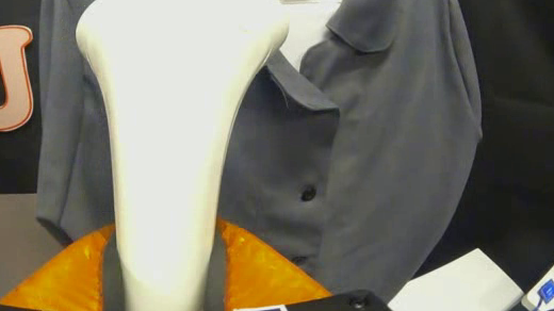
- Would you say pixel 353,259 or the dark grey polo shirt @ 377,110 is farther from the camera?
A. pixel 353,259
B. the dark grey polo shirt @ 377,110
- A
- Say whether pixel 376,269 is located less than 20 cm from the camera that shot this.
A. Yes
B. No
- B
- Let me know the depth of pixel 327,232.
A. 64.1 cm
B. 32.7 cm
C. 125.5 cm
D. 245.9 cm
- B
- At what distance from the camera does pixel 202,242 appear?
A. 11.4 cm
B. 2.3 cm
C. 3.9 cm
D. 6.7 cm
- A
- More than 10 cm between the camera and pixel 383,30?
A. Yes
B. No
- A
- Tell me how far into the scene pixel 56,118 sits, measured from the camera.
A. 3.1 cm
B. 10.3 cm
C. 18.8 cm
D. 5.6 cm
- C
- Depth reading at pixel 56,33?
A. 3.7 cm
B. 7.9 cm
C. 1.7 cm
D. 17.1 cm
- D
